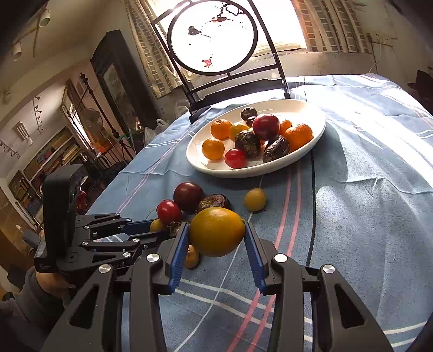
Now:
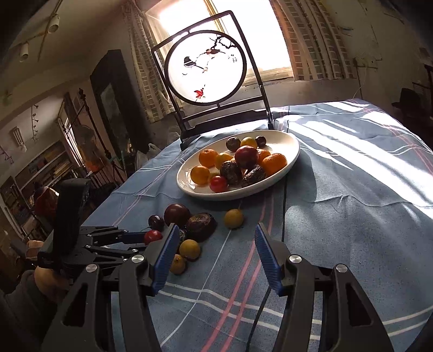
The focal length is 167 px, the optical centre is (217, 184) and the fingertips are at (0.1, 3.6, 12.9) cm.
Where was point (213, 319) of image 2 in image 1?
[233, 325]
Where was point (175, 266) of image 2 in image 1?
[188, 260]
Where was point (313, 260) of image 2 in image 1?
[350, 255]
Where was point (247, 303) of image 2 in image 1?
[273, 306]
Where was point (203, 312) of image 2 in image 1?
[221, 316]
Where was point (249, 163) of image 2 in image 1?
[269, 134]
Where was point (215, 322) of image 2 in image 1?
[236, 328]
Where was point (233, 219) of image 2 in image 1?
[254, 201]
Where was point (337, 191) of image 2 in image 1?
[371, 172]
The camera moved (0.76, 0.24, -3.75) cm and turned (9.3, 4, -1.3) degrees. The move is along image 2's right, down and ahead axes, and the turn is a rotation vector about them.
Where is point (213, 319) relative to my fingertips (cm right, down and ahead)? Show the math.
Match in image 1: (233, 325)
Lens distortion: too large to triangulate
Estimated depth ≈ 11.6 cm
Right of the camera ≈ -0.4 cm
Down from the camera ≈ 12.4 cm
From the fingertips = (right, down, depth) − fingertips = (-0.4, 12.4, 11.6) − (0.1, 3.6, 12.9) = (-0.5, 8.8, -1.3) cm
If I closed now, would that point be between the fingertips? no
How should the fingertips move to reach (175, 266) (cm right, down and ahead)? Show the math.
Match in image 1: (188, 260)
Lens distortion: too large to triangulate
Estimated depth ≈ 17.2 cm
Right of the camera ≈ -4.8 cm
Down from the camera ≈ 9.5 cm
From the fingertips = (right, down, depth) − fingertips = (-4.8, 9.5, 17.2) − (0.1, 3.6, 12.9) = (-4.9, 5.9, 4.3) cm
If I closed now, would that point be between the fingertips? no
